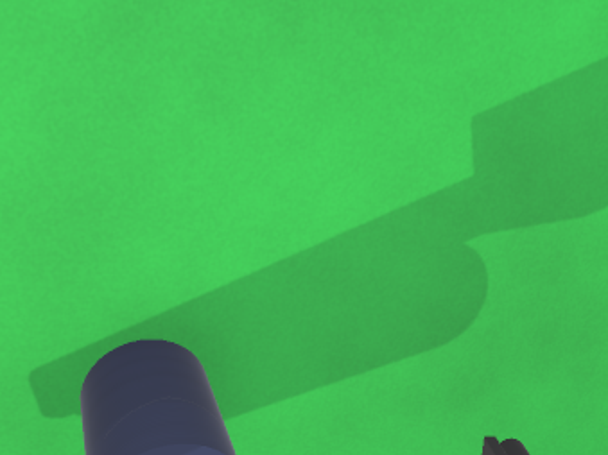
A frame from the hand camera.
- What's the depth to the surface at (90, 68)? Report lengths in millimeters. No need to be exact.
- 106 millimetres
- Which lies at the greater depth: the surface at (415, 251) or the surface at (156, 111)?
- the surface at (415, 251)
- I want the one farther from the camera, the surface at (81, 45) or the surface at (438, 165).
- the surface at (438, 165)
- Compute the depth of the surface at (60, 15) in camera coordinates. Report lengths in millimeters. No need to be exact.
- 102 millimetres
- From this vantage point, how far off is the surface at (576, 242)? Report lengths in millimeters. No need to be exact.
- 148 millimetres
- How long would a straight line from the surface at (415, 251) to the surface at (81, 45) be? Report lengths in millimeters. No need to be exact.
- 68 millimetres
